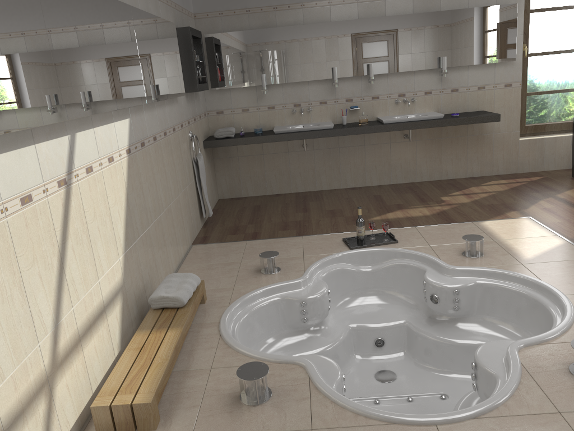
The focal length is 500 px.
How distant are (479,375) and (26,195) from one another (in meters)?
2.21

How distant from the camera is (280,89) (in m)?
5.74

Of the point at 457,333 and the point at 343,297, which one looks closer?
the point at 457,333

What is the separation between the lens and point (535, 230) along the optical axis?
13.2ft

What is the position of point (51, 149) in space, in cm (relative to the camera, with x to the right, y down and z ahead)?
(-101, -28, 212)

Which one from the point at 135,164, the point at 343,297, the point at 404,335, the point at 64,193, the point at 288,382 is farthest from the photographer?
the point at 343,297

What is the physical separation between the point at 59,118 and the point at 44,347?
92cm

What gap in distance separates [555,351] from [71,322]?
88.9 inches

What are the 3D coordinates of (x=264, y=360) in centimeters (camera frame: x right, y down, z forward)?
(-12, 74, 256)

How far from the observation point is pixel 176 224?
405cm

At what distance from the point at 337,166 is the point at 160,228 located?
291cm

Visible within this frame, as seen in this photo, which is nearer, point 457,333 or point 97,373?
point 97,373

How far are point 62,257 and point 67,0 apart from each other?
114 centimetres

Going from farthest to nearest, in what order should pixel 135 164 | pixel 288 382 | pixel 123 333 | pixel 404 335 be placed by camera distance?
1. pixel 404 335
2. pixel 135 164
3. pixel 123 333
4. pixel 288 382

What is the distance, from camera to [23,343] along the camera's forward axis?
71.1 inches

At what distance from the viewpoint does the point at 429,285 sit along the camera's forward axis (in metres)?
3.41

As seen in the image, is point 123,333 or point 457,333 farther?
point 457,333

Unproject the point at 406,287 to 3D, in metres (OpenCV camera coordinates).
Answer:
(0.92, 0.55, 3.83)

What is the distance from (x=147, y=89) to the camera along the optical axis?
329cm

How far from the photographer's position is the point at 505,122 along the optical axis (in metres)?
5.81

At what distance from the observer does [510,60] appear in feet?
18.2

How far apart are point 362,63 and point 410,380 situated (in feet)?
11.8

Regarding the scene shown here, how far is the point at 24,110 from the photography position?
179 cm
